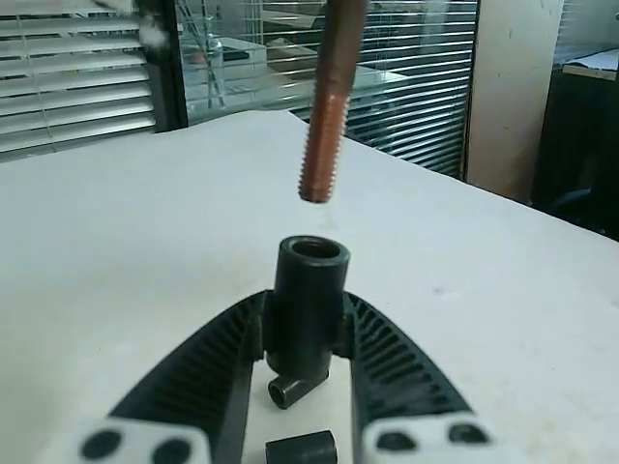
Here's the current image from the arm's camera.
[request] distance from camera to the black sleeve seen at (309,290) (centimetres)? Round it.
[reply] approx. 12 centimetres
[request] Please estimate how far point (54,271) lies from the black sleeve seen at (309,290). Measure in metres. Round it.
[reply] approx. 0.35 metres
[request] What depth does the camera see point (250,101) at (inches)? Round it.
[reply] approx. 41 inches
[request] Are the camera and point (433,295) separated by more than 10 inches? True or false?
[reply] true
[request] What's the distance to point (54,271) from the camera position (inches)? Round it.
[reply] approx. 15 inches
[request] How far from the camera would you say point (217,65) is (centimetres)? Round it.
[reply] approx. 94 centimetres
